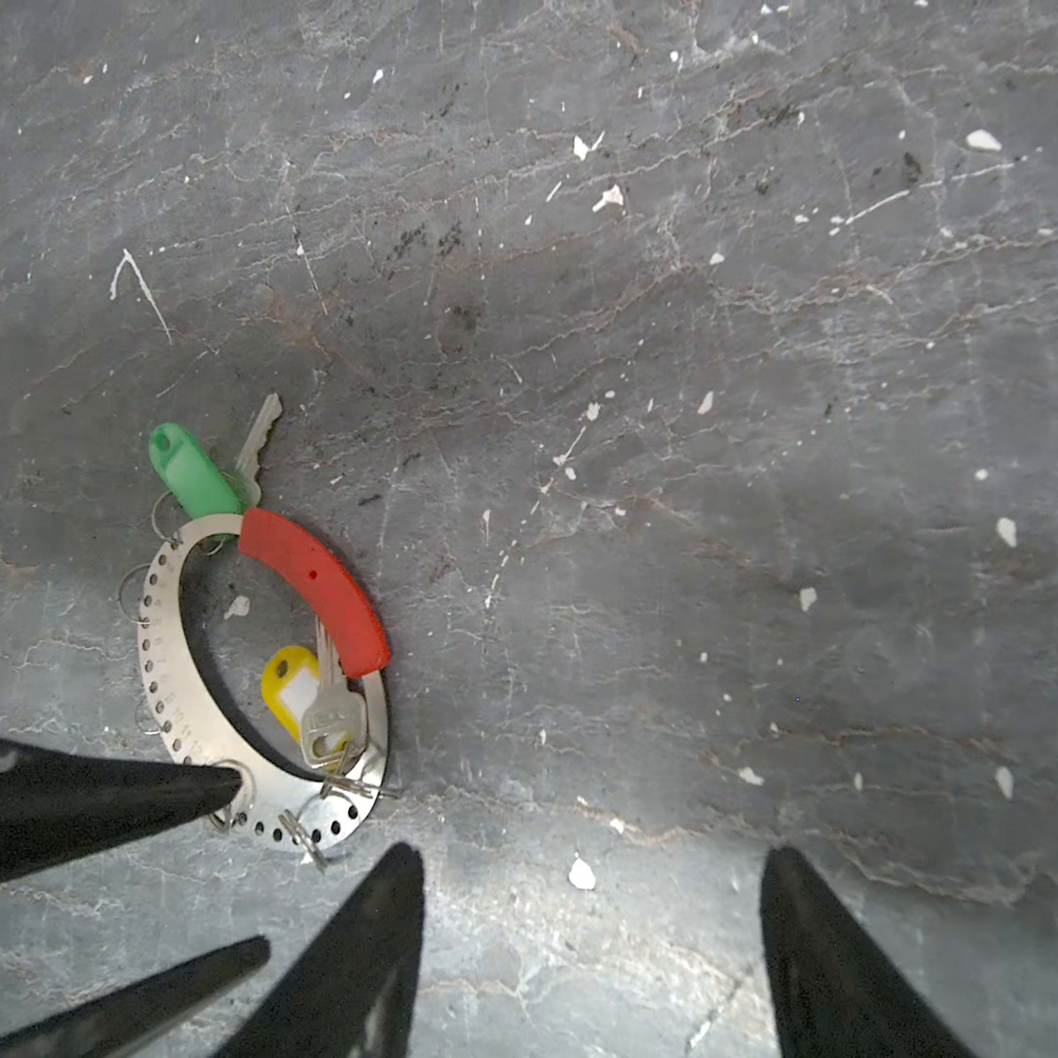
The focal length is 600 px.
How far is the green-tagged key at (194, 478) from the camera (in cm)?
23.1
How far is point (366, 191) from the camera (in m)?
0.247
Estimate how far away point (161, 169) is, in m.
0.298
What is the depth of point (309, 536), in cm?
21.7
